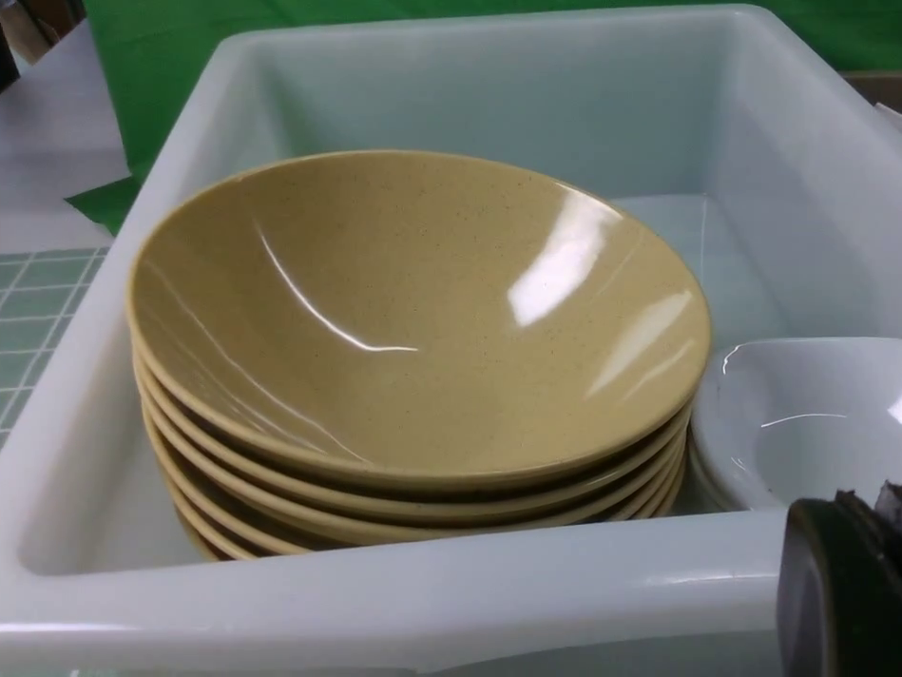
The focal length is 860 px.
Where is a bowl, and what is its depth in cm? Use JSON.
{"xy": [412, 317], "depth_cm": 41.8}
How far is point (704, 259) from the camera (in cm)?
63.9
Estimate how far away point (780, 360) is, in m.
0.40
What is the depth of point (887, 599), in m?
0.09
